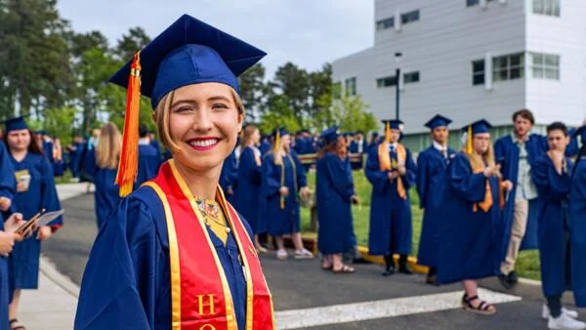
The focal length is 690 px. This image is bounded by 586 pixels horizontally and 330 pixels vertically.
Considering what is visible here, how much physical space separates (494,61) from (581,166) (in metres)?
30.9

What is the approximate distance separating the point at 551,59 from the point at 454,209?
2917cm

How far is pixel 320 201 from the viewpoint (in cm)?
918

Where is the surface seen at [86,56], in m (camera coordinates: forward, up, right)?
(47.59, 7.49, -14.21)

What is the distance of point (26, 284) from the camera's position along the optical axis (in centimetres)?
589

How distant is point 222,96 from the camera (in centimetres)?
216

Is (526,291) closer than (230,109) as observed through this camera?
No

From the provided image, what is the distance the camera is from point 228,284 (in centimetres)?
207

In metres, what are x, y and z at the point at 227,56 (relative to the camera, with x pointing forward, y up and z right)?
(2.36, 0.37, -0.22)

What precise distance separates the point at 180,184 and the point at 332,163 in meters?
6.89

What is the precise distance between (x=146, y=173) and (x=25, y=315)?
333cm

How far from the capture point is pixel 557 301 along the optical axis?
6035 mm

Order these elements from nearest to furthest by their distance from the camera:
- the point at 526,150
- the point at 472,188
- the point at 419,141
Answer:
1. the point at 472,188
2. the point at 526,150
3. the point at 419,141

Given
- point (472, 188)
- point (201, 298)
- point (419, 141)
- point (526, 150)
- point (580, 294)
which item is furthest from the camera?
point (419, 141)

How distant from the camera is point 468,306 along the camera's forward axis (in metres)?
6.70

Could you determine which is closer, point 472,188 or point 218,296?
point 218,296

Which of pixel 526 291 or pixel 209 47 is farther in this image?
pixel 526 291

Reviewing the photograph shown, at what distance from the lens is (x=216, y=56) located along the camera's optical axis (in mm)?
2268

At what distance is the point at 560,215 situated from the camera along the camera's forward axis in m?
6.11

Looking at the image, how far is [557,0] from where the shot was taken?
110 ft

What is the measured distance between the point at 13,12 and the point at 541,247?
5600cm

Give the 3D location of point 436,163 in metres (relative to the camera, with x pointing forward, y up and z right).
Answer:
(8.49, 0.02, 1.76)

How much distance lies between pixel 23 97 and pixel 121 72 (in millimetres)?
58628
